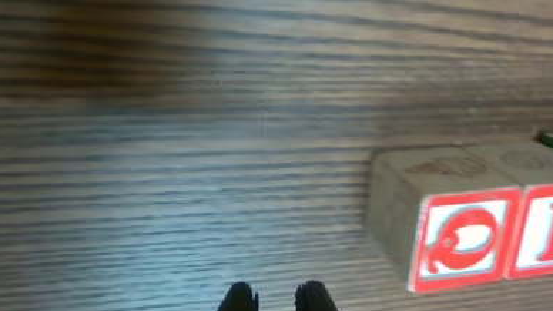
What depth does the camera see the point at (244, 217) at? Give it in meters. Just the number.
0.140

What depth does the camera see the point at (138, 133) at? Give it in meters. Just the number.
0.122

What depth does the camera see the point at (302, 50) at? Give it in meters. Just the number.
0.125

What depth does the camera see the point at (32, 267) at? Give it in meters. Just the number.
0.130

What depth does the camera see the point at (513, 194) at? Give it in meters. Just the number.
0.122

What depth does the camera see the point at (124, 67) at? Give it in meters. Just the number.
0.116

